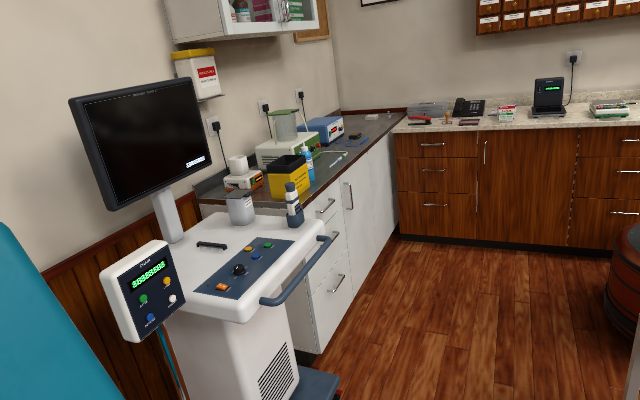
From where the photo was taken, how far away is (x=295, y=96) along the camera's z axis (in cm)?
255.7

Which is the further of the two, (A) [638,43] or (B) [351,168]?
(A) [638,43]

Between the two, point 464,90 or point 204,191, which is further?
point 464,90

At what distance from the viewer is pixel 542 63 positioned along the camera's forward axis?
252.1cm

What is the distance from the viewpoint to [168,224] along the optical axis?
133.4 cm

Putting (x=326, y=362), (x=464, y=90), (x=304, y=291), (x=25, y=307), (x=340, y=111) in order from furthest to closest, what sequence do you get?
(x=340, y=111) > (x=464, y=90) > (x=326, y=362) > (x=304, y=291) > (x=25, y=307)

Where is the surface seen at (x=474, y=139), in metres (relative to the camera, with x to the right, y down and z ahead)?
(0.926, -0.363, 2.367)

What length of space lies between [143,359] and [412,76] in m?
2.44

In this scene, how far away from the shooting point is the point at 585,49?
2.40 m

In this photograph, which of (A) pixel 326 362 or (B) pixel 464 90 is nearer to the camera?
(A) pixel 326 362

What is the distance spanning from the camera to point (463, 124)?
2.34 m

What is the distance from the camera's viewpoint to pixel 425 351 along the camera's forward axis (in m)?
1.89

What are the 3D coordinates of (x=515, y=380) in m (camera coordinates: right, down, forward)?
(0.828, 0.764, 1.671)

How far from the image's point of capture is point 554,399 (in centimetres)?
156.6

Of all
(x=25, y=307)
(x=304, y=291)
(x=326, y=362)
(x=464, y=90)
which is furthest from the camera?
(x=464, y=90)

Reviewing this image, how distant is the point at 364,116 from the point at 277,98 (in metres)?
0.90

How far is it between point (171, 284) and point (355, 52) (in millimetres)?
2546

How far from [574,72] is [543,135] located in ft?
2.02

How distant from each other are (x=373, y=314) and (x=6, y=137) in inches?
70.54

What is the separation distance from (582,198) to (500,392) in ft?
4.14

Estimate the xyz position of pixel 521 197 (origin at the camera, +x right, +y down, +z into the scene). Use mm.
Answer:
(1217, -15, 2384)

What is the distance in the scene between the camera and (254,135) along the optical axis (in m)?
2.17

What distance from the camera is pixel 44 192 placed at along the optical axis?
1203 mm
